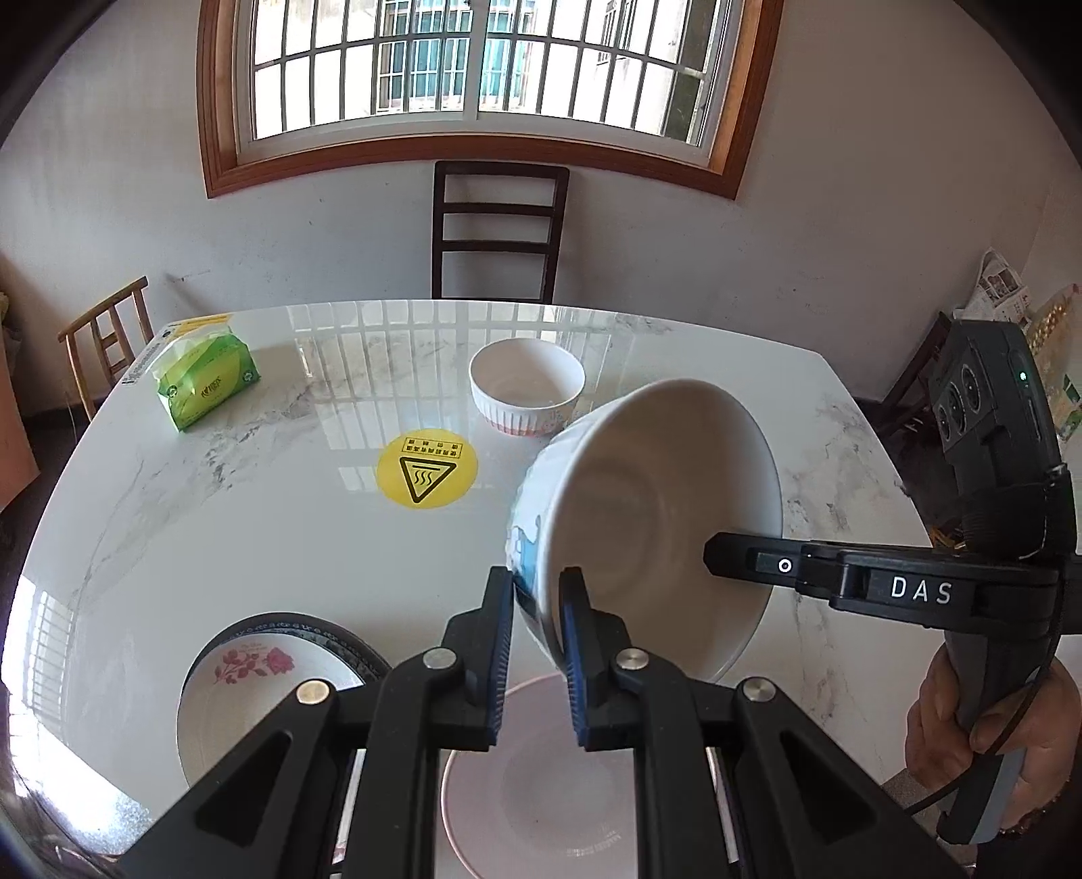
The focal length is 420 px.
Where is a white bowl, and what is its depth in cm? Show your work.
Location: (527, 386)
Endpoints: (471, 386), (583, 386)
Apparent size = 583 - 471 = 112 px
Actual size ≈ 11.2 cm
Distance from the camera = focal length * actual size / apparent size = 420 * 11.2 / 112 = 42.0 cm
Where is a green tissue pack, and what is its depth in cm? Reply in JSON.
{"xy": [201, 370], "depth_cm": 36.7}
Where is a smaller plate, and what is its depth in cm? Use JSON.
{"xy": [535, 806], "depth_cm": 21.2}
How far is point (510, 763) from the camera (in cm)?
23.2
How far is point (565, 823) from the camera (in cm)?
20.5
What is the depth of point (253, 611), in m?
0.271
